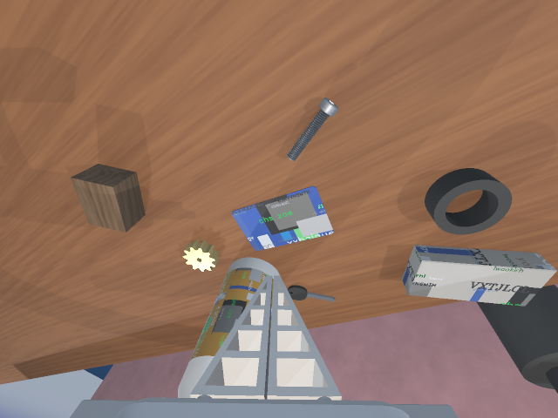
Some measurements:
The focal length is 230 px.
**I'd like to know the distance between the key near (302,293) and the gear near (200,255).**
12.5 centimetres

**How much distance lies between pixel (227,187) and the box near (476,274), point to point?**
22.6 centimetres

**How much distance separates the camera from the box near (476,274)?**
19.5 centimetres

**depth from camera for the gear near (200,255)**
24.9 centimetres

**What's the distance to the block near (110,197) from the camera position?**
19.8 centimetres

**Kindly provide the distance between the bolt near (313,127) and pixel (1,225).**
40.5 centimetres

